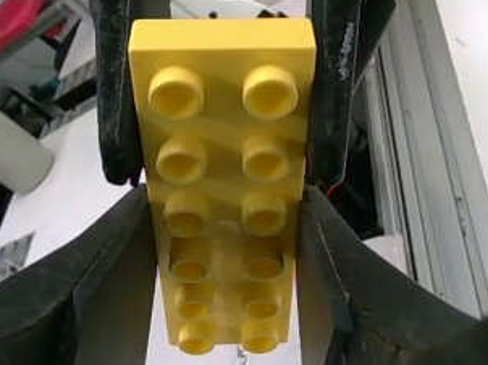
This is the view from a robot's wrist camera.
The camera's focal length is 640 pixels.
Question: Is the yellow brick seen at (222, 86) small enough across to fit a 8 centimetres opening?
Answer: yep

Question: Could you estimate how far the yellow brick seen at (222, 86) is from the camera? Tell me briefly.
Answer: The distance between the lens and the yellow brick seen at (222, 86) is 4.4 inches.

